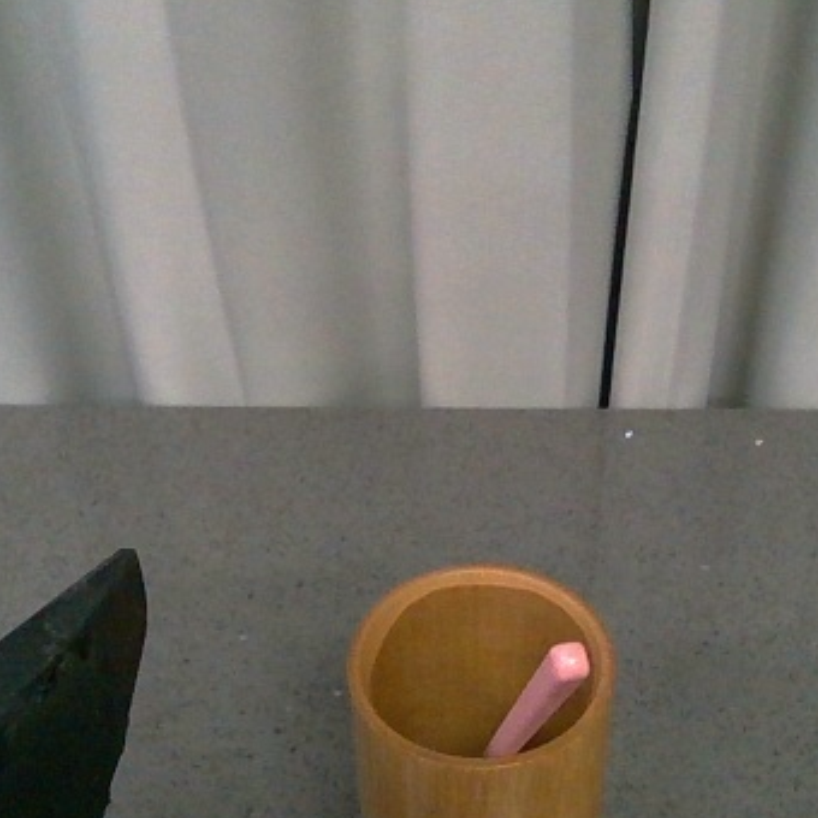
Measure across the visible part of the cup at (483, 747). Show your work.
Actual size: about 7.2 cm
Opposite edges: (357, 747), (607, 747)
Size in the image = 607 - 357 = 250 px
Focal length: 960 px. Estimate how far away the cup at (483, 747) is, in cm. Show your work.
Depth = focal length * actual size / size in the image = 960 * 7.2 / 250 = 27.6 cm
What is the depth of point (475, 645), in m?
0.330
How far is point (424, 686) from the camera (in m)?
0.326
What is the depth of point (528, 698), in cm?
21.3
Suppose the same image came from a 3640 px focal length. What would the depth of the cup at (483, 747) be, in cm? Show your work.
Depth = focal length * actual size / size in the image = 3640 * 7.2 / 250 = 104.8 cm
